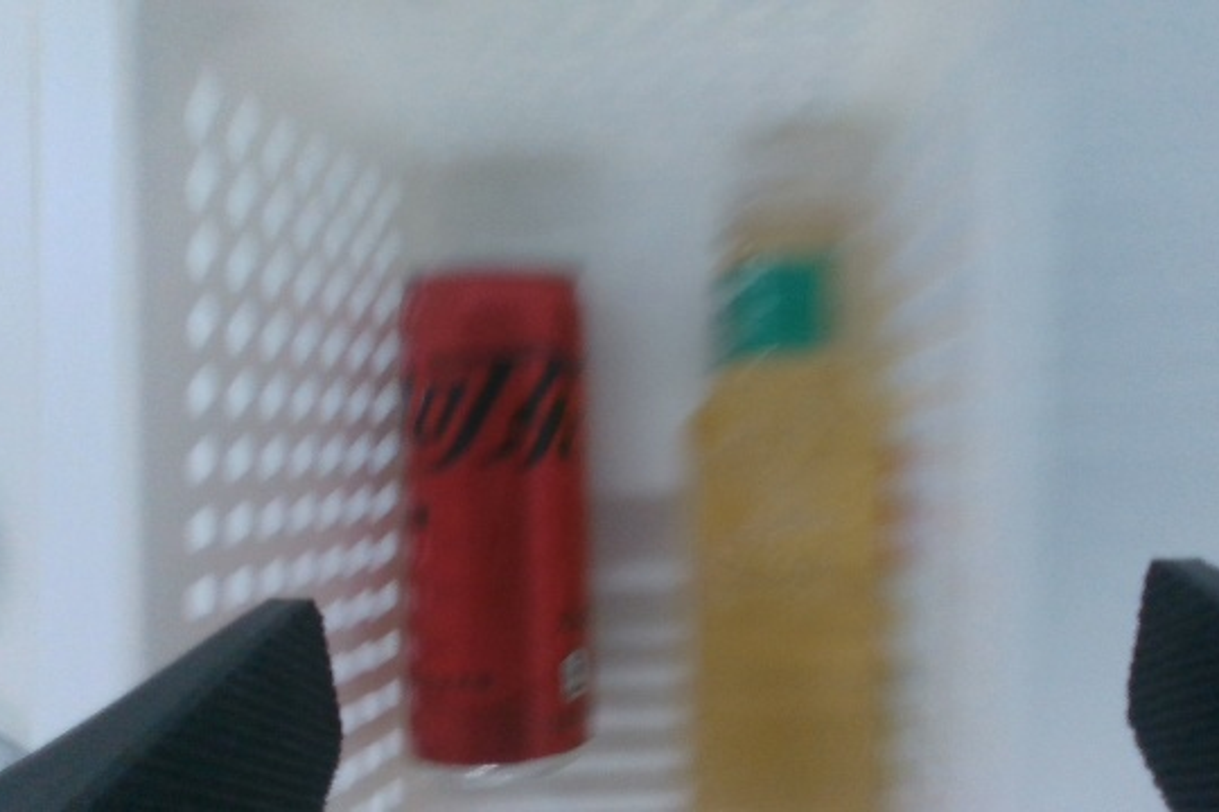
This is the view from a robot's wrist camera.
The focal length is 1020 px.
The direct distance between the red can at [493, 316] and the bottle at [788, 427] works out to 8.6 centimeters.
The width of the red can is 4.9 centimeters.
The bottle at [788, 427] has a depth from the camera of 27.8 centimeters.
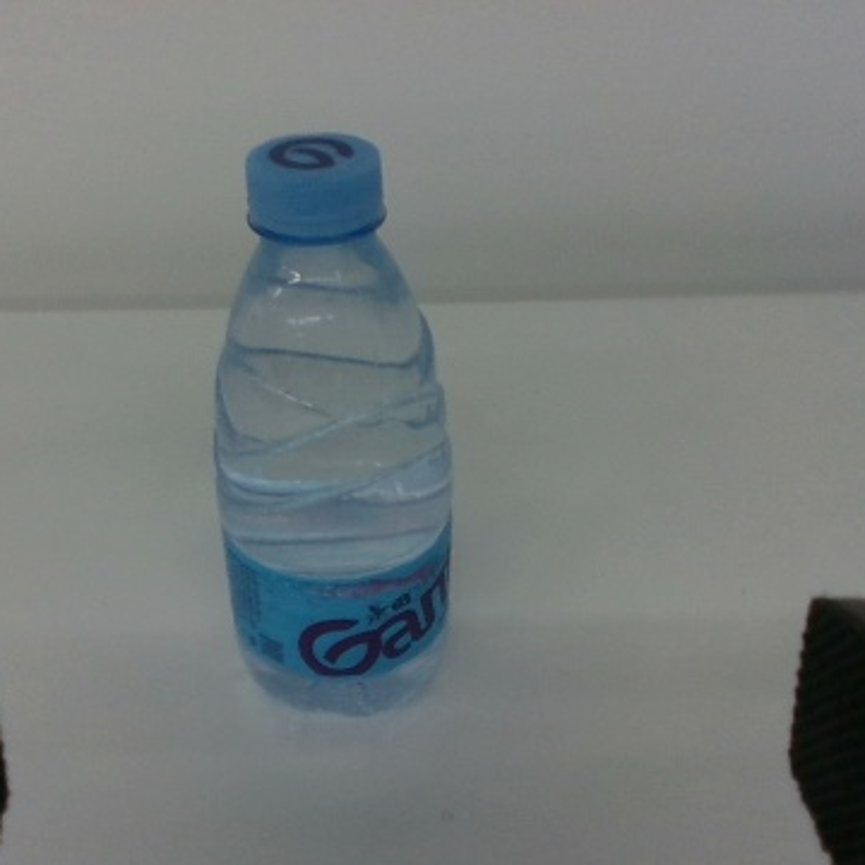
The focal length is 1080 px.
The width of the bottle is 5.8 centimeters.
The bottle has a depth from the camera of 26.2 centimeters.
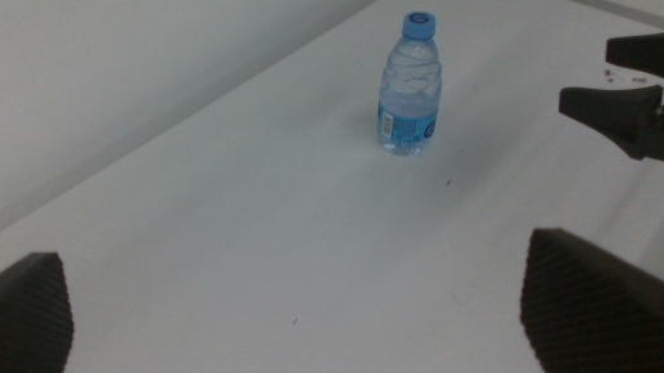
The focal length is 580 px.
The bottle has a depth from the camera of 59.9 centimeters.
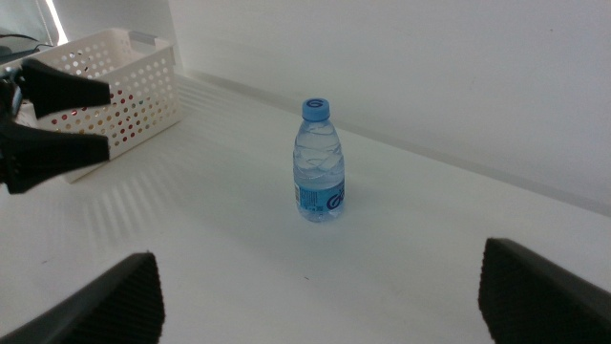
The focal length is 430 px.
The white perforated basket has a depth from the camera of 73.1 centimeters.
